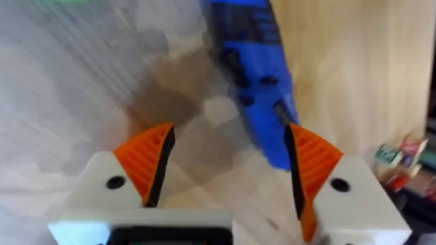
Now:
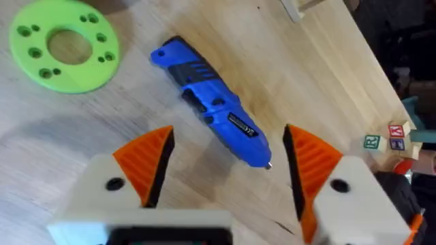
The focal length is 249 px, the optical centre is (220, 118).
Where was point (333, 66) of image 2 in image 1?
[393, 59]
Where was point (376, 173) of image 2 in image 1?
hidden
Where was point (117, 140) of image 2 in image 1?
[103, 98]
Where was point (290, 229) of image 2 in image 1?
[278, 229]
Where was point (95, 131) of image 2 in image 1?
[68, 77]
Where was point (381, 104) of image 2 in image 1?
[410, 114]
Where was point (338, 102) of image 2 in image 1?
[378, 104]
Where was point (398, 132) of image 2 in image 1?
[411, 148]
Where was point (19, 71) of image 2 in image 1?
out of view
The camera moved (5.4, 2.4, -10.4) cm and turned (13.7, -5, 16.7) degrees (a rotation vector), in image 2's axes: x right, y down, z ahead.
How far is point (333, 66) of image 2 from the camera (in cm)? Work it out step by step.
In image 1: (393, 59)
Lens distortion: small
With the camera's turn undone = (393, 59) rotated by (-13.7, 5, -16.7) degrees = (400, 67)
Shift in x = 400 - 333 = 67 px
Pixels from centre = 400 - 220 = 180 px
Depth = (focal length × move right - pixels from centre × move ahead) / shift = (249 × 5.4 - 180 × (-10.4)) / 67 = (1344.6 - (-1872)) / 67 = 3216.6 / 67 = 48.0 cm
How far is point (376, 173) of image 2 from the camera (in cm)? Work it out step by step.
In image 1: hidden, so can't triangulate
Depth ≈ 54.6 cm
